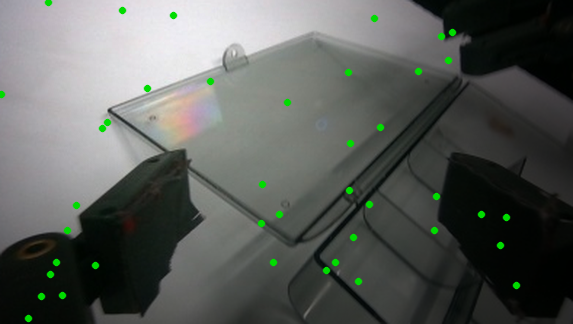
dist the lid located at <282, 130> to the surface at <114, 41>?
4.9 inches
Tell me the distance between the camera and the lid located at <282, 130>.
7.7 inches
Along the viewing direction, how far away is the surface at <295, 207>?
6.5 inches
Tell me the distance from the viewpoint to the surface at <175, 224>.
3.5 inches
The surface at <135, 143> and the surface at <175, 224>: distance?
3.5 inches
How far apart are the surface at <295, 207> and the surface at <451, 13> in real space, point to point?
6.8 inches
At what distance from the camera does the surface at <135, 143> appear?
6.3 inches
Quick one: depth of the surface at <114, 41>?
7.9 inches
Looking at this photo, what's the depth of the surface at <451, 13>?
8.4 inches
